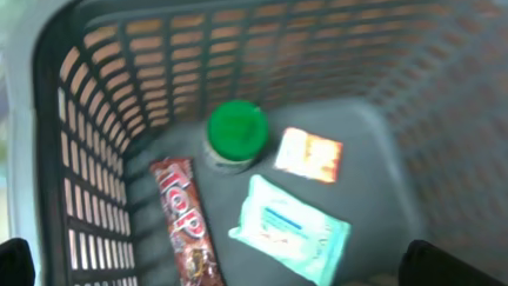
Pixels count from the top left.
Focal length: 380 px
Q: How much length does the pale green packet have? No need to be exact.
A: 127 mm.
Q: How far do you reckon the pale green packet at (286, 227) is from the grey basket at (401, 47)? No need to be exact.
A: 243 mm.
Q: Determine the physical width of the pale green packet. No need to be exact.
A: 73 mm.
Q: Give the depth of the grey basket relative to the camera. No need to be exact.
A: 426 mm.
